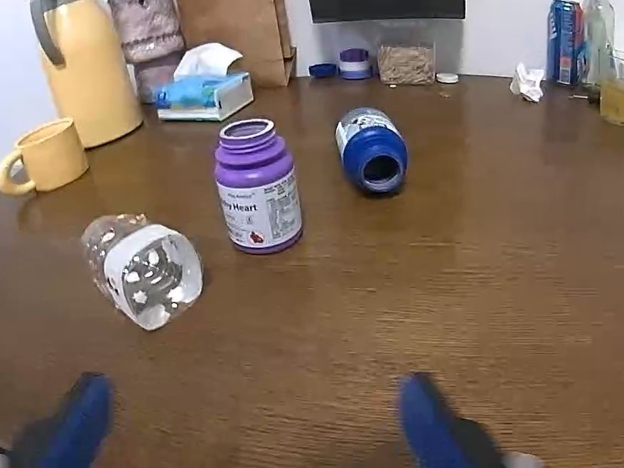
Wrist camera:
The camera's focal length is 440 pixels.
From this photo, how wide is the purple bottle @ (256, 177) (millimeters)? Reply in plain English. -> A grasp on the purple bottle @ (256, 177) requires a jaw opening of about 59 mm.
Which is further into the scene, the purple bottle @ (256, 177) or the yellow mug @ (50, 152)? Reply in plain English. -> Between the purple bottle @ (256, 177) and the yellow mug @ (50, 152), the one lying at greater depth is the yellow mug.
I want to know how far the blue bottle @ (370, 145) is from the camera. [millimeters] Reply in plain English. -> The blue bottle @ (370, 145) sits 368 mm from the camera.
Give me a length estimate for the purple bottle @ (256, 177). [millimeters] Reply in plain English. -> Measured end to end, the purple bottle @ (256, 177) is approximately 107 mm.
